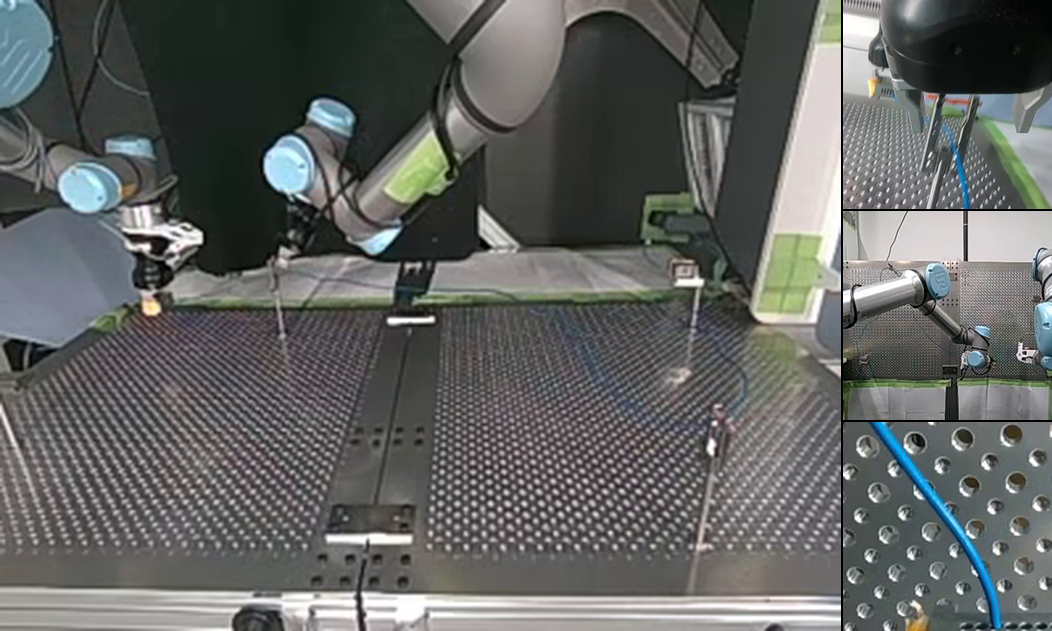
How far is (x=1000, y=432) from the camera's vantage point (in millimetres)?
203

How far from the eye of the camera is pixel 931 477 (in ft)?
0.709

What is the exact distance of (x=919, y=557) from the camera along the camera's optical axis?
9.19 inches

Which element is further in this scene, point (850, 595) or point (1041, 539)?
point (850, 595)

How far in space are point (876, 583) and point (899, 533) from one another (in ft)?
0.101

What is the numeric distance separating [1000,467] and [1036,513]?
2.6 centimetres

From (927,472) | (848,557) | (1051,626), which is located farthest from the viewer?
(848,557)

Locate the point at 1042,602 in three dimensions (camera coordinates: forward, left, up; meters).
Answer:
(0.233, -0.046, -0.036)

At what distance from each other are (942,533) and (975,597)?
3.7cm

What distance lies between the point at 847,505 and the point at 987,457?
0.216 feet

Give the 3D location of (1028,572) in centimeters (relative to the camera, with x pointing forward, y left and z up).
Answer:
(22.8, -3.8, -2.1)

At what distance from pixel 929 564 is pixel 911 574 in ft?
0.035

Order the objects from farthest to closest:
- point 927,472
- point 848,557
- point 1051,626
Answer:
1. point 848,557
2. point 927,472
3. point 1051,626

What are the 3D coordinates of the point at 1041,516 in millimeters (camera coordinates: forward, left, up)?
(215, -41, 5)

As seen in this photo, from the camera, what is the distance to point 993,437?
0.672ft

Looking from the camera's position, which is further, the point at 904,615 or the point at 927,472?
the point at 904,615

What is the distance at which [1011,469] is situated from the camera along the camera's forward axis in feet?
0.685

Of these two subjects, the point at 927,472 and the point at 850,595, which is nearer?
the point at 927,472

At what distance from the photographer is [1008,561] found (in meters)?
0.226

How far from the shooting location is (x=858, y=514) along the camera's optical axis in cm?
23.1

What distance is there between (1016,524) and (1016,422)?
1.84 inches

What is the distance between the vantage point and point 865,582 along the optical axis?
0.243 m

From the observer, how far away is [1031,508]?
21.4 cm
